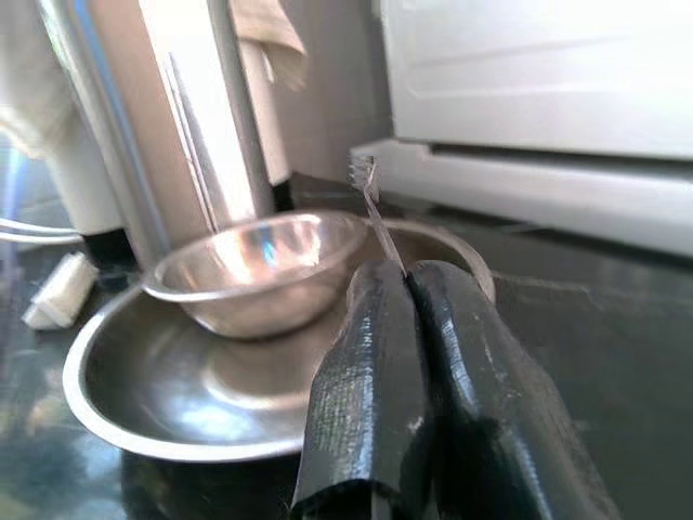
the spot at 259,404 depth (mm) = 199
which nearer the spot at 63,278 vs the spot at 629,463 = spot at 629,463
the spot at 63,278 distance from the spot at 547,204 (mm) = 385
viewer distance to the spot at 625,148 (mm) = 318
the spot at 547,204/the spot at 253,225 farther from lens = spot at 547,204
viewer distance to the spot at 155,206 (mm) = 286
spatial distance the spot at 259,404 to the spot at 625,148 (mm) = 309
